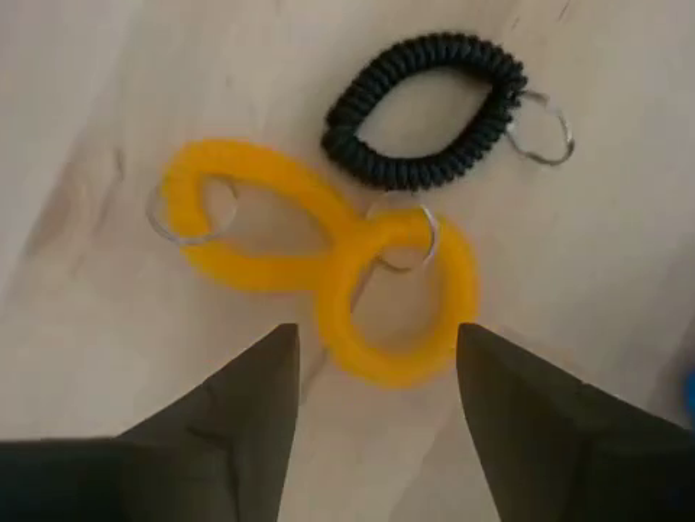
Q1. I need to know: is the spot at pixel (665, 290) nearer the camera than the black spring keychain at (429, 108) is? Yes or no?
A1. No.

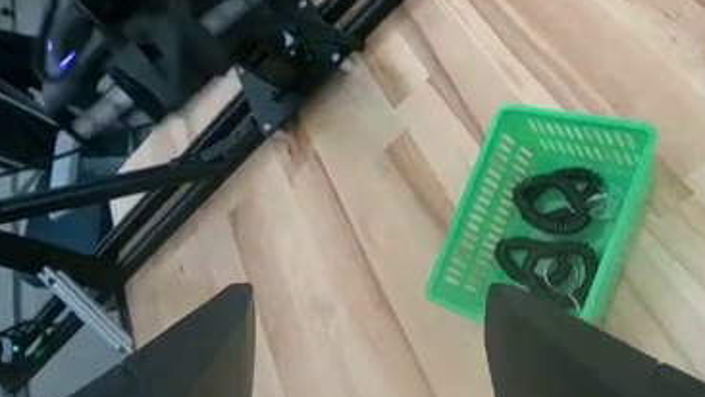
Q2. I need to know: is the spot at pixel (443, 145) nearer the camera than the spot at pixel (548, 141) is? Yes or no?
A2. No.

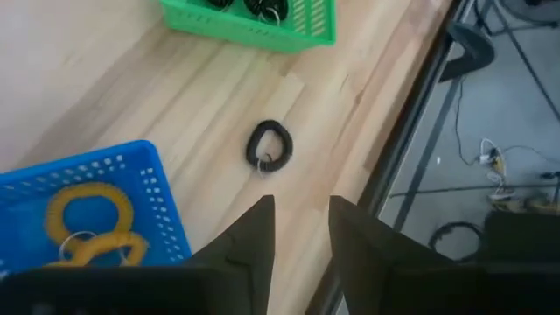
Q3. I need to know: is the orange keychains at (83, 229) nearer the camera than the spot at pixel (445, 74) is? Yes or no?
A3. Yes.

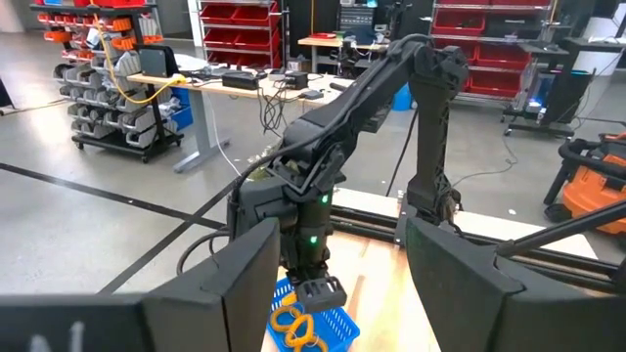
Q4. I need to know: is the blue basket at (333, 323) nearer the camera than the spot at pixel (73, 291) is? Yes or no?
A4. Yes.

